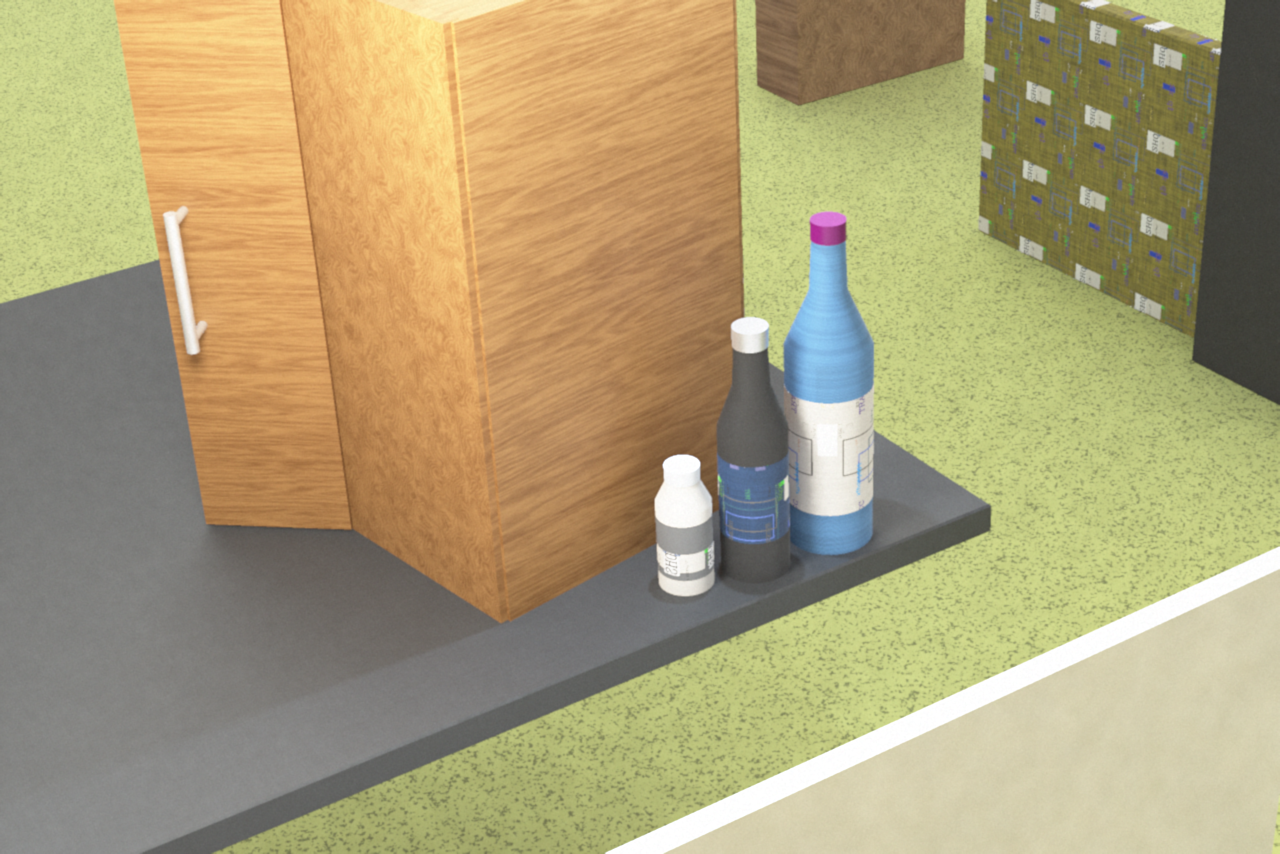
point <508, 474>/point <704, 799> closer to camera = point <508, 474>
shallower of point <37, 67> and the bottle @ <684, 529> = bottle @ <684, 529>
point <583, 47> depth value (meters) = 1.60
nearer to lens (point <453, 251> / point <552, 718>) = point <453, 251>
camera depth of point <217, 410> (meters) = 1.86
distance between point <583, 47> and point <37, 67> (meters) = 3.78
